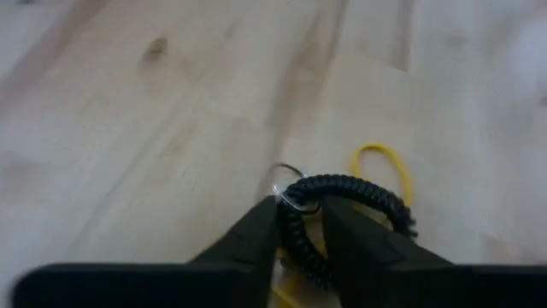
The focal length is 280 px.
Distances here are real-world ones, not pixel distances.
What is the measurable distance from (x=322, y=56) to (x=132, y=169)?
0.359 feet

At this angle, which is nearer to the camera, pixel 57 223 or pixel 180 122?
pixel 57 223

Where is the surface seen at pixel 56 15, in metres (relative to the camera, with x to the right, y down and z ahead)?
(-0.104, -0.067, 0.130)

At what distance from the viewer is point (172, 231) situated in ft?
0.334

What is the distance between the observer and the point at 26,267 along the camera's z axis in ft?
0.295

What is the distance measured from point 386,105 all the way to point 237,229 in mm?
108

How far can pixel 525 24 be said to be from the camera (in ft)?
0.648

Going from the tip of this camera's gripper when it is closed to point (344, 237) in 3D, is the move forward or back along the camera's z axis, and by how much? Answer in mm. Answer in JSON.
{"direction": "back", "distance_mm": 29}

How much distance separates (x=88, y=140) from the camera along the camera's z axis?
0.359ft

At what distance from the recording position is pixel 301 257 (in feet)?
0.310

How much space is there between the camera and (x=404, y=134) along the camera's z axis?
13.9 cm

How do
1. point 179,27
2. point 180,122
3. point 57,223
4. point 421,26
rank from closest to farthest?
point 57,223, point 180,122, point 179,27, point 421,26

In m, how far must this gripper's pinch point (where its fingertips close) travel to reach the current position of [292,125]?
0.039

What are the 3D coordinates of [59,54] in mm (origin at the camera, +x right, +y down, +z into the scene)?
(-97, -46, 122)

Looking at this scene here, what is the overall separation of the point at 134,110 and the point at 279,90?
0.216 feet

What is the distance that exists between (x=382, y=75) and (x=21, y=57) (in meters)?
0.172

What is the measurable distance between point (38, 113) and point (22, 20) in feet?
0.170

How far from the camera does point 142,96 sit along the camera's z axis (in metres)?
0.121

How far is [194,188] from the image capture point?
110 mm

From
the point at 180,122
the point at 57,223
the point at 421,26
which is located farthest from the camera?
the point at 421,26

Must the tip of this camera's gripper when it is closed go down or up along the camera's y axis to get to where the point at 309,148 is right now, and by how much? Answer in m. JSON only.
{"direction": "up", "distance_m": 0.023}

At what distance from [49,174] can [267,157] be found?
0.083 metres

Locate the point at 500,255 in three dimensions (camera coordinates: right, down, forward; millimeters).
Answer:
(100, 44, 122)

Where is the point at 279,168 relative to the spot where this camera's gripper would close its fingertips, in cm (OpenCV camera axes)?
(-0.9, -1.4, 1.0)

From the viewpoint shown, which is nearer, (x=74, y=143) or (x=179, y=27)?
(x=74, y=143)

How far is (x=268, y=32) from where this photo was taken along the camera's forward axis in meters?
0.150

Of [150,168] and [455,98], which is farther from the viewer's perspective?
[455,98]
